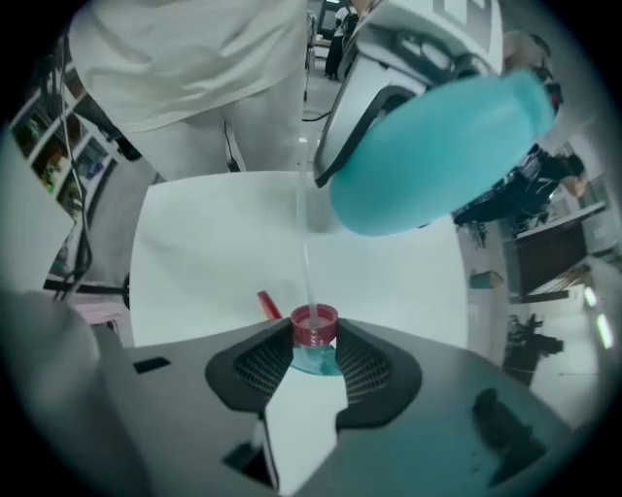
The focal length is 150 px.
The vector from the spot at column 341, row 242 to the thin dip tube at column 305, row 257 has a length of 5.5 centimeters.
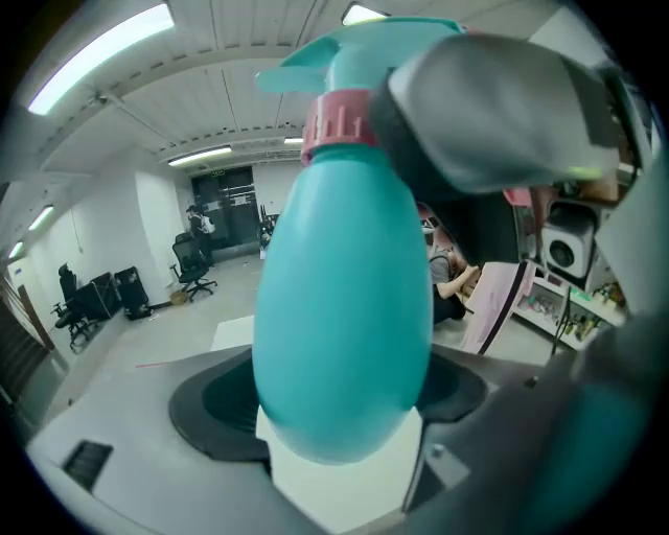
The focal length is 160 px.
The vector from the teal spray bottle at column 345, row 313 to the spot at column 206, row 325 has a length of 246.8 centimeters.
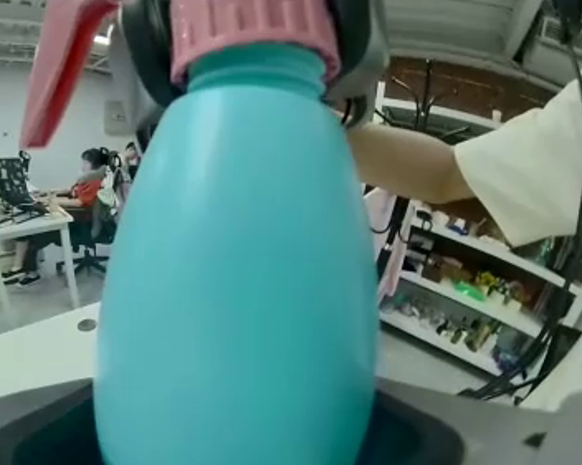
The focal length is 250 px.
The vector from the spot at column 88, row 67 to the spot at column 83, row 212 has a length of 348.5 centimeters.
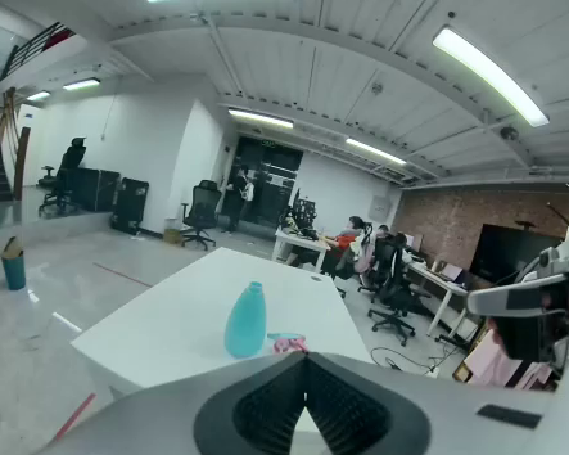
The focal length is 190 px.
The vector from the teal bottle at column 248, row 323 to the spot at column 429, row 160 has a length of 448.8 centimeters.
